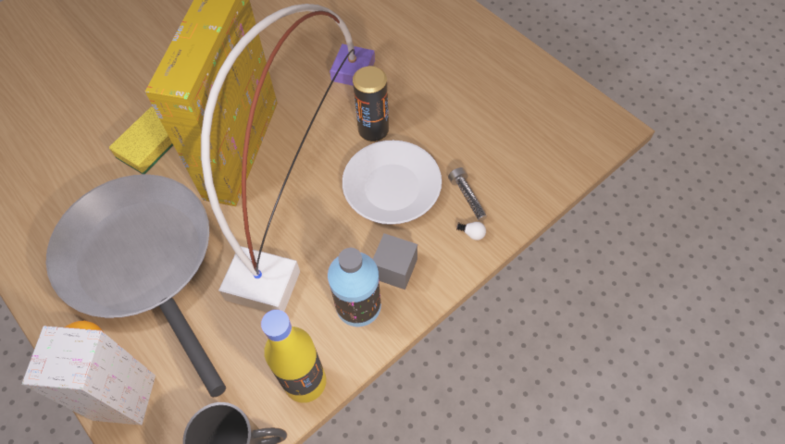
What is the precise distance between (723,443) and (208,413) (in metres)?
1.358

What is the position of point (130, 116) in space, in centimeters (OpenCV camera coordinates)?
(-46.0, -18.6, 113.4)

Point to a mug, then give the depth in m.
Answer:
(228, 427), 0.865 m

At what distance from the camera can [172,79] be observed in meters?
0.821

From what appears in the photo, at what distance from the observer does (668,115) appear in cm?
210.9

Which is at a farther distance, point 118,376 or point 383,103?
point 383,103

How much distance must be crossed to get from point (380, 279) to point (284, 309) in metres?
0.147

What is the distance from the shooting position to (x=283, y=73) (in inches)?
46.25

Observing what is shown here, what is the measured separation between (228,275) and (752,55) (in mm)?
2072

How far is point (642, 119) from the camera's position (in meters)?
2.102

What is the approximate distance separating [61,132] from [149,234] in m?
0.281

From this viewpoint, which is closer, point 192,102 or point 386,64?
point 192,102

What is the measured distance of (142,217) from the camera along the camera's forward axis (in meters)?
1.027

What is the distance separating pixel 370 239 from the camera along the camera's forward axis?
1005mm

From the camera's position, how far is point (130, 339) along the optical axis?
3.060 feet

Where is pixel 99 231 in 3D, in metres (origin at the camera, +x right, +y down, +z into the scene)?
(-0.462, 0.015, 1.016)

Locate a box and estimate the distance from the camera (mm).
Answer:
(194, 83), 819 mm

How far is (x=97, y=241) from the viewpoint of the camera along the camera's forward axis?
1.007m

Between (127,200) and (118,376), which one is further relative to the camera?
(127,200)
